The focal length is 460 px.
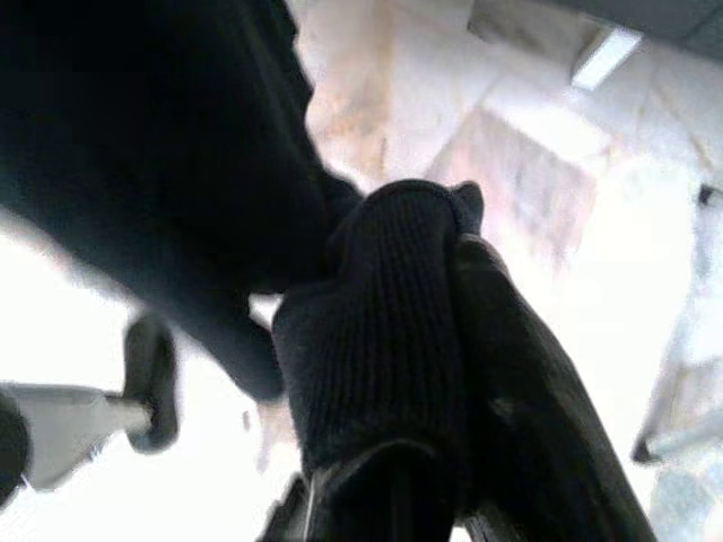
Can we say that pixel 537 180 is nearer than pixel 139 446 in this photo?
No

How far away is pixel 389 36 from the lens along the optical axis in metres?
0.72

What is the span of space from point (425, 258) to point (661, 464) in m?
0.76

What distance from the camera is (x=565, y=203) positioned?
0.69 metres

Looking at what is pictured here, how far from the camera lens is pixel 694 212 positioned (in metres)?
0.70

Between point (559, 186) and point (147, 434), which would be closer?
point (147, 434)

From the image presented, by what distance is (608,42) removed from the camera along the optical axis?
23.95 inches

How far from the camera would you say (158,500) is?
2.056ft

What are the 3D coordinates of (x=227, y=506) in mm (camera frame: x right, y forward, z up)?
(-184, 624, -330)

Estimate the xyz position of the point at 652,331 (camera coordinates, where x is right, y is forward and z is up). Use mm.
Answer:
(426, 669, -97)

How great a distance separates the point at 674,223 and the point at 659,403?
0.27 metres

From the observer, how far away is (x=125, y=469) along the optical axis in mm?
632

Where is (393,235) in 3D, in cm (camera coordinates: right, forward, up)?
(0.5, 6.9, 0.5)

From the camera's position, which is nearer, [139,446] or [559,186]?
[139,446]

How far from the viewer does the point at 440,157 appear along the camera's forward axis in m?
0.69

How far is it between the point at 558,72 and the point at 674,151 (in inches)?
8.55

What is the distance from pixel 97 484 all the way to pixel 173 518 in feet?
0.38

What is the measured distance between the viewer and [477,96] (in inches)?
27.90

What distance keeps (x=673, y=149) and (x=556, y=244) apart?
24.5cm

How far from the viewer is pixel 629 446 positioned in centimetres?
64.3

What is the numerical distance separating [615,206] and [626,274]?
0.11m
